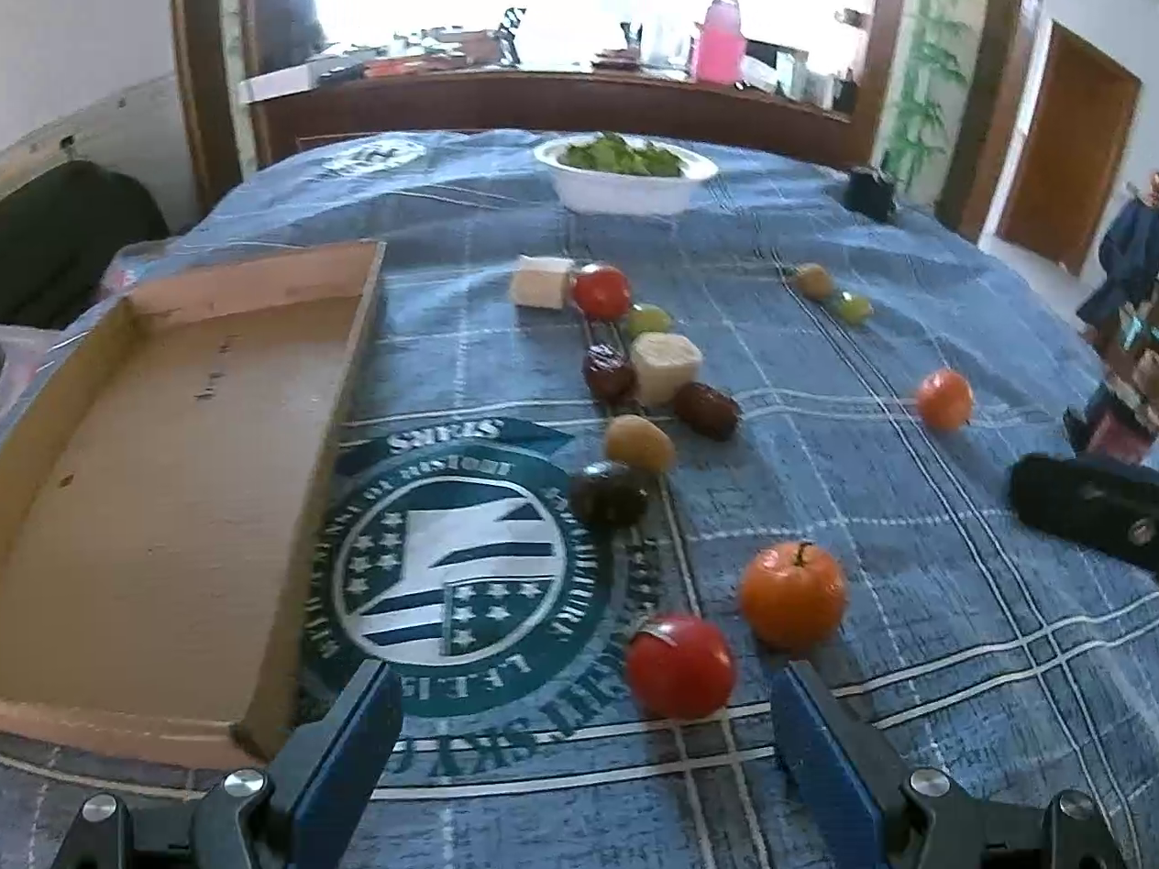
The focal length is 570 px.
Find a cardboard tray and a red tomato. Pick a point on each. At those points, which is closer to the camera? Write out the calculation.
Cardboard tray: at (116, 592), depth ≈ 16.5 cm
Red tomato: at (677, 663), depth ≈ 14.4 cm
Comparison: 14.4 < 16.5
Closer: red tomato
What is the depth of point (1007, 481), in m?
0.24
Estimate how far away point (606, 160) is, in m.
0.39
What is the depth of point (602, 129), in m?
0.76
